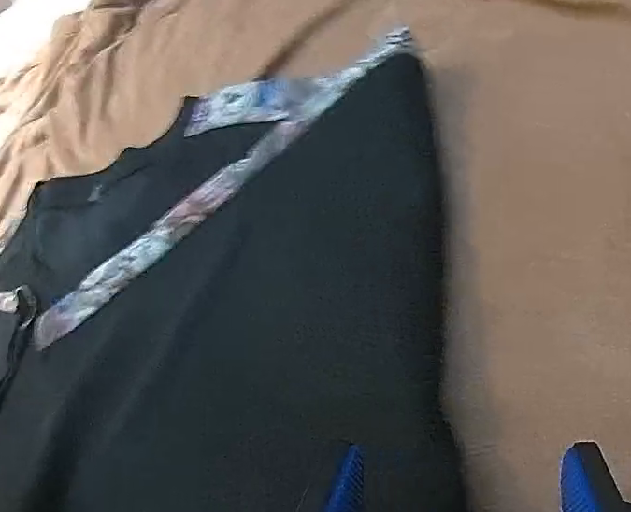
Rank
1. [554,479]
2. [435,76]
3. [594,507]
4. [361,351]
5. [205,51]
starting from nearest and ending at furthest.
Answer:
[594,507] < [554,479] < [361,351] < [435,76] < [205,51]

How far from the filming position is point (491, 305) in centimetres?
17.6

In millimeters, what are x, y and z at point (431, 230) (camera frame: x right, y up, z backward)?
(39, 9, -197)

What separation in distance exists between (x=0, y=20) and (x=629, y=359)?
1315 millimetres

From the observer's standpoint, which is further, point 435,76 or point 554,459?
point 435,76

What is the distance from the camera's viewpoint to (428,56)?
0.27 meters

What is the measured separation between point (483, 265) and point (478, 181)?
38mm

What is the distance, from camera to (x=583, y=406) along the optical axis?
0.460ft

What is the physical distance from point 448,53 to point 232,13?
9.34 inches

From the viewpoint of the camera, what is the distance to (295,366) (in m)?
0.19

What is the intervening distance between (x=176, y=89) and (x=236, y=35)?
0.06 meters

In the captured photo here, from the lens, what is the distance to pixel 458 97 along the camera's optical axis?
0.24 metres

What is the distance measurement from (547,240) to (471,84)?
0.311 ft

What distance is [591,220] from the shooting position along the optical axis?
0.568 feet

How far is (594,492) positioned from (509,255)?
0.11 meters

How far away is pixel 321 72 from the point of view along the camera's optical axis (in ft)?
1.02

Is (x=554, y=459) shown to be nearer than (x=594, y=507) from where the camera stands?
No

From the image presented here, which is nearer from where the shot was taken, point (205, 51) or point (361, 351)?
point (361, 351)

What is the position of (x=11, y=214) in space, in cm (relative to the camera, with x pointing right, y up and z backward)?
(-29.5, 4.4, -50.5)

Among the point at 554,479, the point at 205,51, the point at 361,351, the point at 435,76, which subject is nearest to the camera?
the point at 554,479

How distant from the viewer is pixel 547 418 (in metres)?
0.14

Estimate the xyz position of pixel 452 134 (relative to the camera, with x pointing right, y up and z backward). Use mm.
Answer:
(54, 50, -230)

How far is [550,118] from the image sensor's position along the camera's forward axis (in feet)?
0.68
